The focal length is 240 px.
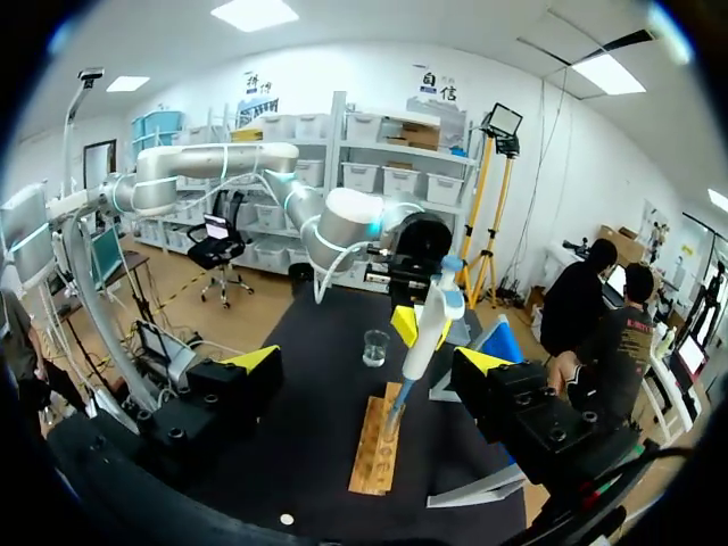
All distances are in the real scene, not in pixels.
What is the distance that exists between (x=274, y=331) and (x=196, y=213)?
2.431 meters

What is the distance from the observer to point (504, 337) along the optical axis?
0.363 meters

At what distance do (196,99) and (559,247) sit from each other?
4.797 metres

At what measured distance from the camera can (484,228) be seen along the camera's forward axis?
2.295 m

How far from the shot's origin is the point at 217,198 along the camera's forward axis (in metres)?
1.841

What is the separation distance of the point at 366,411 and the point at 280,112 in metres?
2.766

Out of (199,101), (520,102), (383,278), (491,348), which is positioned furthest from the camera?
(199,101)

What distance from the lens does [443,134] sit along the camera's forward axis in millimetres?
2022

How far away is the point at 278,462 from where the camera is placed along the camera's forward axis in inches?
12.86

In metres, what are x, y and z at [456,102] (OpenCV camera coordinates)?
(0.868, -1.603, 1.857)

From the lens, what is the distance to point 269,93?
79.81 inches

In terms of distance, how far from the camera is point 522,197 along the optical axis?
212.0 cm

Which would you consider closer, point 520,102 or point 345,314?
point 345,314

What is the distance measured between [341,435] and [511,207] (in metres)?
2.568

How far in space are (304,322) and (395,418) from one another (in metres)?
0.497

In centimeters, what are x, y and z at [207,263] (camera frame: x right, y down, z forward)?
(-129.6, -1.7, 162.2)

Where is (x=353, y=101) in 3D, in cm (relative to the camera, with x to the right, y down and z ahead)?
(-15.4, -163.6, 199.8)

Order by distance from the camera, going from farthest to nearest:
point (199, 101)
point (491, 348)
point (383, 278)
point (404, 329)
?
point (199, 101) → point (491, 348) → point (383, 278) → point (404, 329)

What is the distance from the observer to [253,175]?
2.028 feet

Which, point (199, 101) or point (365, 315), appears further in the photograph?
point (199, 101)

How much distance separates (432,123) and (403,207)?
166.6 cm

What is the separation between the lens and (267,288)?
7.230 feet
